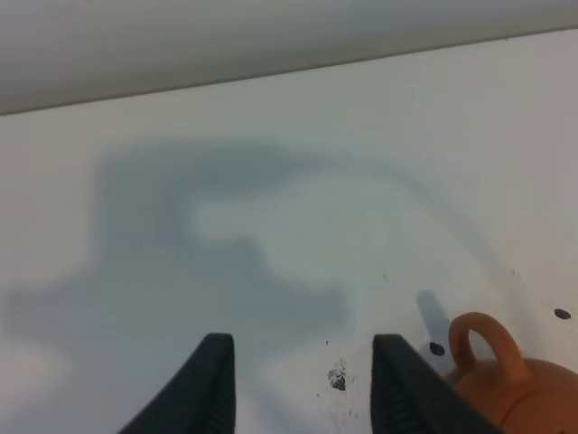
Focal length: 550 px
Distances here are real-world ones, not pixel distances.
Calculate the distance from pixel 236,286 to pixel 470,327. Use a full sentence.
In the real scene, pixel 236,286 and pixel 470,327 are separated by 12.8 centimetres, point to point.

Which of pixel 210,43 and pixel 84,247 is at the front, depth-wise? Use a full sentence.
In this photo, of pixel 210,43 and pixel 84,247, the one closer to the camera is pixel 84,247.

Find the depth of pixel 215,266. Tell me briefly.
The range from the camera to pixel 215,266 is 32.1 centimetres.

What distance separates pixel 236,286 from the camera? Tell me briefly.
The depth at pixel 236,286 is 31.6 centimetres.

